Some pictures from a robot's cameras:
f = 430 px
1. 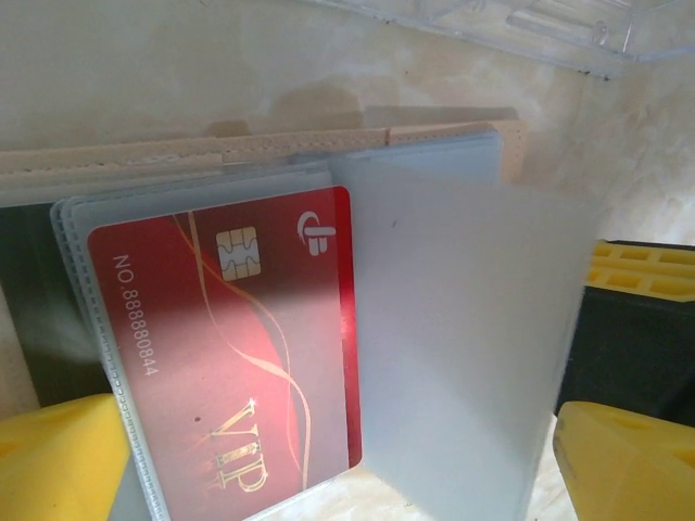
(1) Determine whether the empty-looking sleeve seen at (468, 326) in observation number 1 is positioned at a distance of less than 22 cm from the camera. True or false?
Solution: True
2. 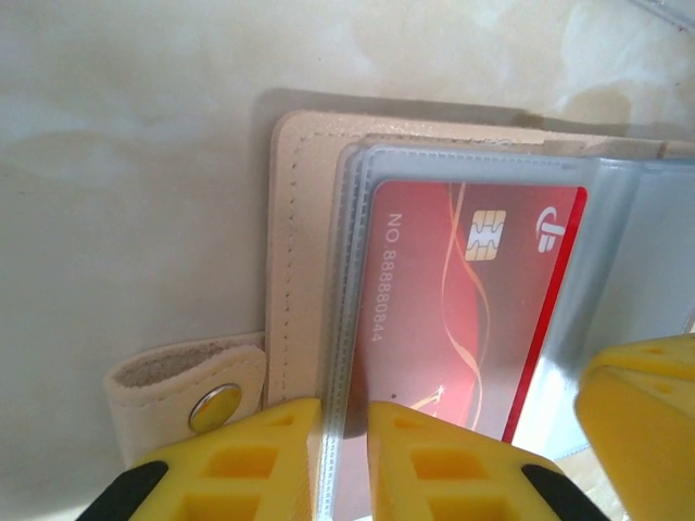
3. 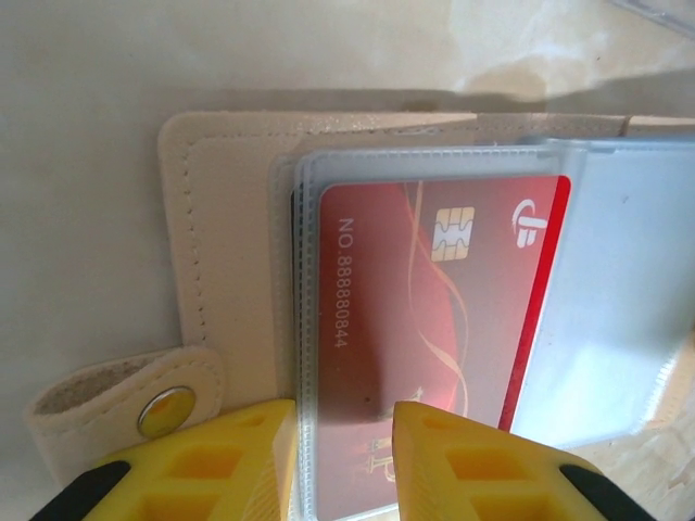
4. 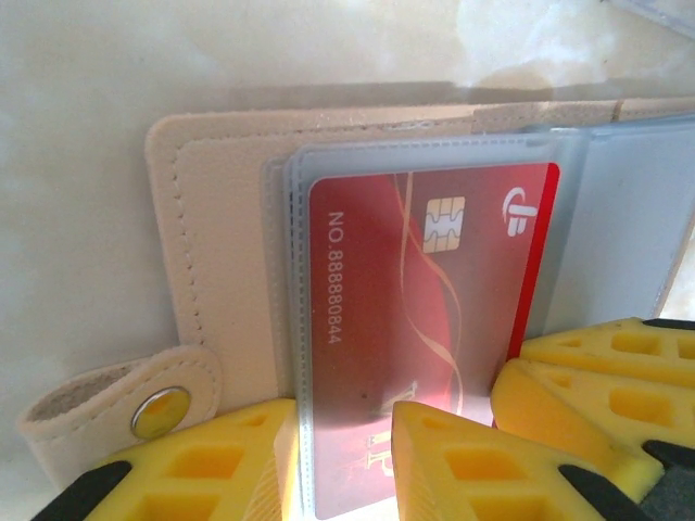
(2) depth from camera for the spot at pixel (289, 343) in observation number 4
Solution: Estimated at 8.6 cm.
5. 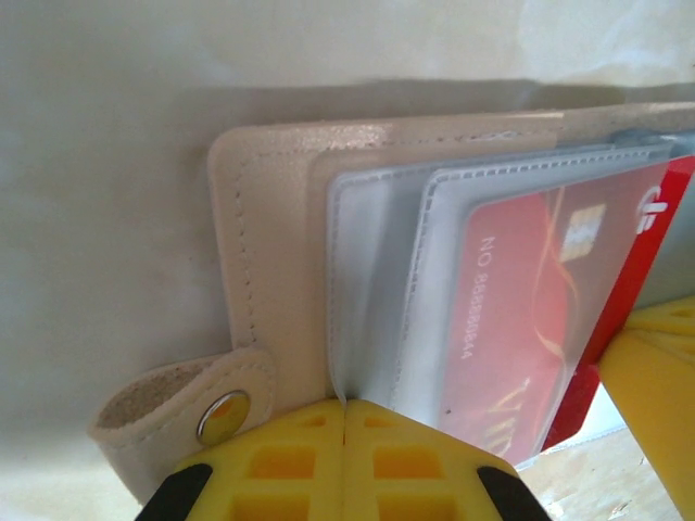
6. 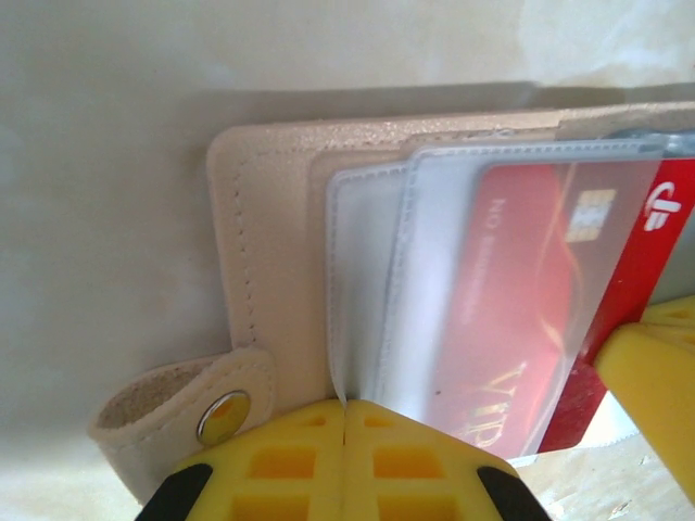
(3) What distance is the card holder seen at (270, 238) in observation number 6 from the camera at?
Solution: The depth is 6.7 cm.
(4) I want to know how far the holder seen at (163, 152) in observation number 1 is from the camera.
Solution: That's 9.1 cm.
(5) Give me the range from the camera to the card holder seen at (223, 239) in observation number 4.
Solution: Roughly 7.3 cm from the viewpoint.
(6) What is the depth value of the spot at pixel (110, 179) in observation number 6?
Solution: I'd estimate 5.8 cm.
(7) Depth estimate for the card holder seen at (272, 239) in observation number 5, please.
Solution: Depth: 6.6 cm.
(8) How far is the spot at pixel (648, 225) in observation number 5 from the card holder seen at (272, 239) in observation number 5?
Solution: Roughly 7.7 cm in a straight line.
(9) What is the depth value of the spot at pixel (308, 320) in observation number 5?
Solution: 7.5 cm.
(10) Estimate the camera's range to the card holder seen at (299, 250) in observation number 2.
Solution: It's about 8.3 cm away.
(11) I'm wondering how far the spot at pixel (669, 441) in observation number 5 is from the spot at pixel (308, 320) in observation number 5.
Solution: ~8.3 cm
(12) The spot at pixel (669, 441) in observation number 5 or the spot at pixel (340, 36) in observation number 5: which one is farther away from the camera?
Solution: My answer is the spot at pixel (669, 441) in observation number 5.
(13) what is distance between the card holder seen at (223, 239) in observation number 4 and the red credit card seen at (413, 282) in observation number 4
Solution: 3.8 cm or so.
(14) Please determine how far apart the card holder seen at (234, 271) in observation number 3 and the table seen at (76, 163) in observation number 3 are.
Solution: It's about 2.9 cm.
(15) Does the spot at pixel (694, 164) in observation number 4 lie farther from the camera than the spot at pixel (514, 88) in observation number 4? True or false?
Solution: True
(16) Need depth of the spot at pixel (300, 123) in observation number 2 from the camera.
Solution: Roughly 7.2 cm from the viewpoint.
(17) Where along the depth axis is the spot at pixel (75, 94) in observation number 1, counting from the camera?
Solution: I'd say 8.0 cm.
